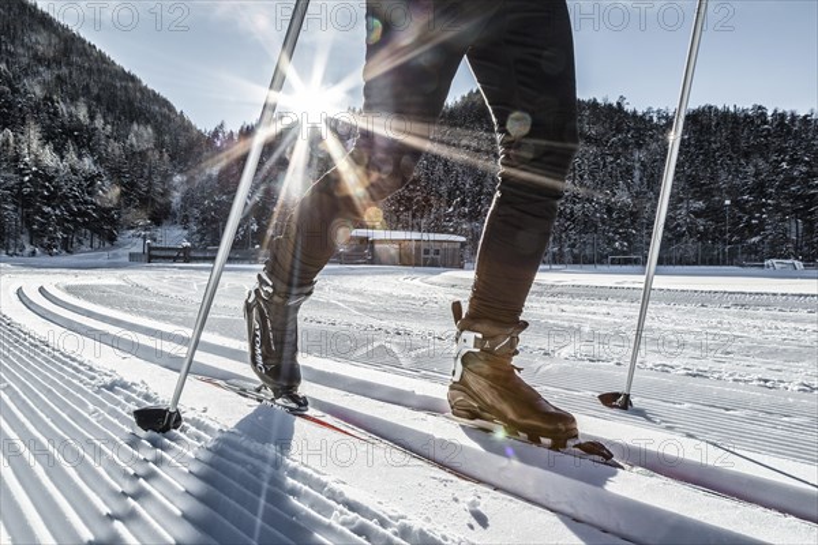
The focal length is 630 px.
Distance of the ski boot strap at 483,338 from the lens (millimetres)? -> 1101 millimetres
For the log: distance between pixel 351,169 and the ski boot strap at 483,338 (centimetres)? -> 37.2 centimetres
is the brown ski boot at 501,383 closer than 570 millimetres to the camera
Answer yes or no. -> No
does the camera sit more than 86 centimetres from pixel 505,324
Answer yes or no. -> Yes
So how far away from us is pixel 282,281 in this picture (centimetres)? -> 110.7 centimetres
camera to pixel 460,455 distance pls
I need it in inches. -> 42.2 inches
